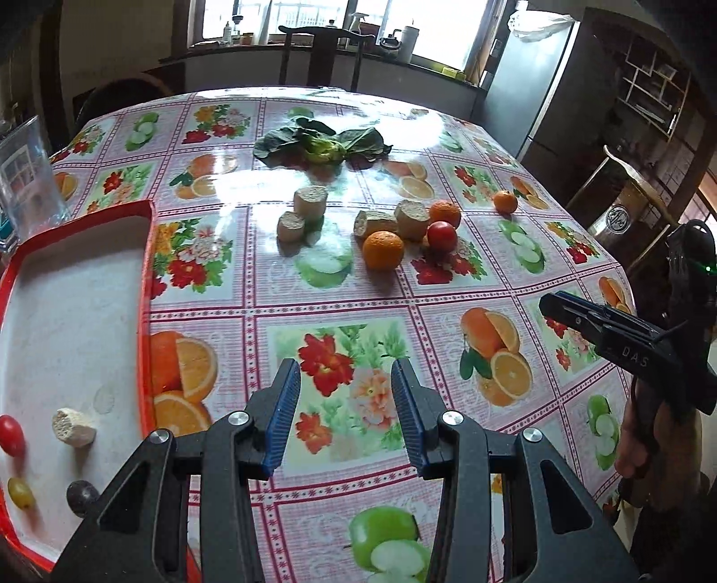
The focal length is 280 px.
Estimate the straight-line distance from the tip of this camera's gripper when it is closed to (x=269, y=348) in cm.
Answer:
6.3

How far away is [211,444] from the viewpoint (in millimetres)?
63

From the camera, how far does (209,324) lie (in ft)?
0.566

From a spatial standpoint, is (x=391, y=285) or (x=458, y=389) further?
(x=391, y=285)

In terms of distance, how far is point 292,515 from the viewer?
0.373 feet

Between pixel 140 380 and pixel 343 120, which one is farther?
pixel 343 120

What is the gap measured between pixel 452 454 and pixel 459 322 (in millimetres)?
165

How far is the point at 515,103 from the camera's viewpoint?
1.027 meters

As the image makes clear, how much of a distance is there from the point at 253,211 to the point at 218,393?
17.1cm

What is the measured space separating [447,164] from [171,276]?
38.9 centimetres

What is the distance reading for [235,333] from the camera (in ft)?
0.569

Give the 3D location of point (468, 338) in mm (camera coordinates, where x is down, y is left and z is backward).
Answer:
(36, -100, -206)

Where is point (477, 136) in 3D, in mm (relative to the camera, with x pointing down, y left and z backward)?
(-329, -278, -460)

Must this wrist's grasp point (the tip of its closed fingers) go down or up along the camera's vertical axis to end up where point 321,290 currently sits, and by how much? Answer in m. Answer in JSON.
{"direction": "up", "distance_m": 0.038}

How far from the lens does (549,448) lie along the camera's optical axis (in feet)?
0.178

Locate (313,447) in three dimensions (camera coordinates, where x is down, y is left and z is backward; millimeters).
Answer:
(88, 18, -141)

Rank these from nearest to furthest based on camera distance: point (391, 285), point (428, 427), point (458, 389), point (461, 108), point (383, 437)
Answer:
point (428, 427)
point (383, 437)
point (458, 389)
point (391, 285)
point (461, 108)

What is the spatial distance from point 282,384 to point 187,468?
0.157 ft

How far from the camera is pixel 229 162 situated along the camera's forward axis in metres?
0.286

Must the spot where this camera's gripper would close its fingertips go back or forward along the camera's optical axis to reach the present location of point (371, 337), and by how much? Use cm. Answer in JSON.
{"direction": "forward", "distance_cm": 6.1}

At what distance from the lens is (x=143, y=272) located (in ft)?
0.494

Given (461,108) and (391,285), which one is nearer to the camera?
(391,285)

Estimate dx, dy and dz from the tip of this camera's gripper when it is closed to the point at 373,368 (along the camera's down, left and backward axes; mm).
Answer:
(15, -20, -47)

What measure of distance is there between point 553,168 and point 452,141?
1.241m

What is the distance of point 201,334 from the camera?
16.8 centimetres

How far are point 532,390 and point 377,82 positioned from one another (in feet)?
5.203

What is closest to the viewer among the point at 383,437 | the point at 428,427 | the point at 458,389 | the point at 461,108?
the point at 428,427
